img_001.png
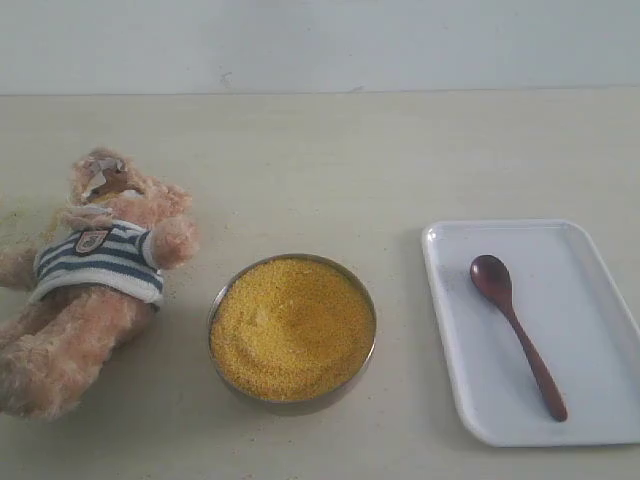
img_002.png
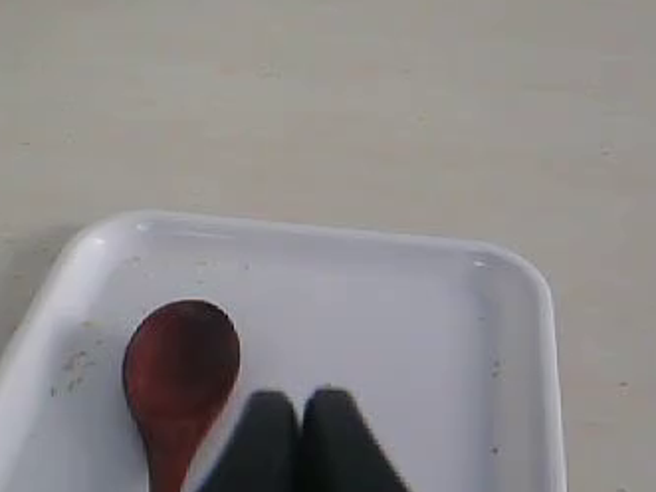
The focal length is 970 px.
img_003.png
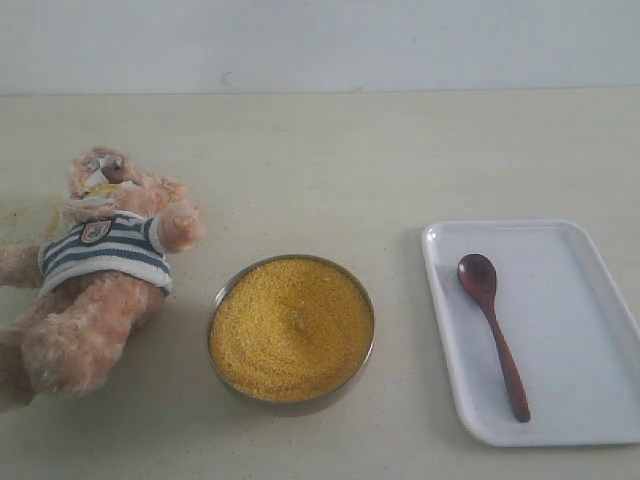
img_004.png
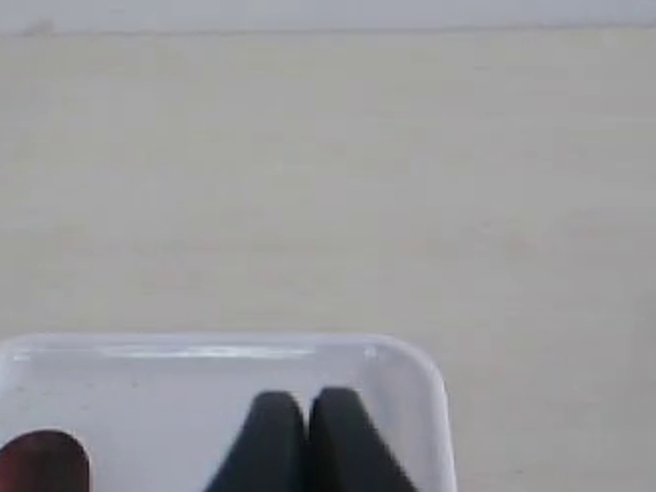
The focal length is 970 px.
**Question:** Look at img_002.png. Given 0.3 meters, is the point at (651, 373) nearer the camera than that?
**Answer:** No

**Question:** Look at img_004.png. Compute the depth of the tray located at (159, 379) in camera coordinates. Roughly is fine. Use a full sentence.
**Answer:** The distance between the lens and the tray located at (159, 379) is 0.41 meters.

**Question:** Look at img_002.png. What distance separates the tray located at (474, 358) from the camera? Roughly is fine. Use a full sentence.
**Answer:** The tray located at (474, 358) has a depth from the camera of 0.38 meters.

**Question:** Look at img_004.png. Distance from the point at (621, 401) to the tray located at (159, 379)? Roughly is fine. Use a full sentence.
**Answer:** The Euclidean distance from the tray located at (159, 379) to the point at (621, 401) measures 0.19 meters.

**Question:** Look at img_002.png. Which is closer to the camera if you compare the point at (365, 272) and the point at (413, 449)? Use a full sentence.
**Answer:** The nearer to the camera, of the point at (365, 272) and the point at (413, 449), is the point at (413, 449).

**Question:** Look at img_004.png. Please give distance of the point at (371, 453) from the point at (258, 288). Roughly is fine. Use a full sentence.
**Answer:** The segment joining the point at (371, 453) and the point at (258, 288) has a length of 0.37 meters.

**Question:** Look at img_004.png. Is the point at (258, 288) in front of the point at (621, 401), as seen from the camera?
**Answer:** No

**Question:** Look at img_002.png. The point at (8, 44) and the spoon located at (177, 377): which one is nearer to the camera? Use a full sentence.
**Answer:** In the comparison between the point at (8, 44) and the spoon located at (177, 377), the closer to the camera is the spoon located at (177, 377).

